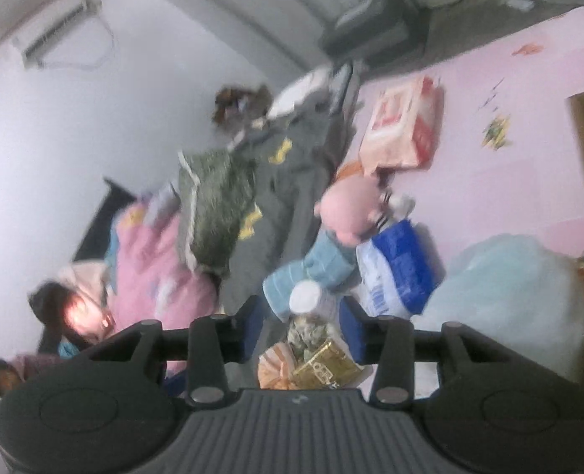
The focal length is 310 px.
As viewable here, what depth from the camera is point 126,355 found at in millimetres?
74

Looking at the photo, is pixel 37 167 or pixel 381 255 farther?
pixel 37 167

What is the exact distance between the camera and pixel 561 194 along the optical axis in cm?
24.3

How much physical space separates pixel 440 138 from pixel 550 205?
0.222 metres

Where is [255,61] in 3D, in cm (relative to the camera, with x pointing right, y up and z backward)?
(-32.3, 151.6, -240.4)

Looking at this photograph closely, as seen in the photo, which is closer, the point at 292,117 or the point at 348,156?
the point at 348,156

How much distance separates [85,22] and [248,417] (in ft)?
11.736

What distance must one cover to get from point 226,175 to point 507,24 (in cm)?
153.1

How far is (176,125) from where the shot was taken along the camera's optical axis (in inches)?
103.40

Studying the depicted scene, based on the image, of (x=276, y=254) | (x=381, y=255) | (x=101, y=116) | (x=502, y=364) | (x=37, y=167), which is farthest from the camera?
(x=101, y=116)

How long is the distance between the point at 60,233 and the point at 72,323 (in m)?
1.353

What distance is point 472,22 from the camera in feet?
3.992

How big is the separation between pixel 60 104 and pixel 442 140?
2895 millimetres

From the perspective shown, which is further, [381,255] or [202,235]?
[202,235]

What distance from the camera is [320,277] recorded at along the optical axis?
42.3 centimetres

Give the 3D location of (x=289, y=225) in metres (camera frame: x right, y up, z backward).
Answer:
(-0.004, 0.020, -0.548)

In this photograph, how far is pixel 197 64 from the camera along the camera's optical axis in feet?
8.411

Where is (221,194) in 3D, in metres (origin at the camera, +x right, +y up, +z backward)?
(-0.174, 0.104, -0.754)

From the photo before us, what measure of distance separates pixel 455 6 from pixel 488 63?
1718mm

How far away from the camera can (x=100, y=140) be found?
220.3 cm

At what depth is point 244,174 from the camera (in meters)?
0.837

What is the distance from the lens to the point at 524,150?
30.2 cm

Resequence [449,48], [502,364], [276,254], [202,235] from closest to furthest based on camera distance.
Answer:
[502,364]
[276,254]
[202,235]
[449,48]
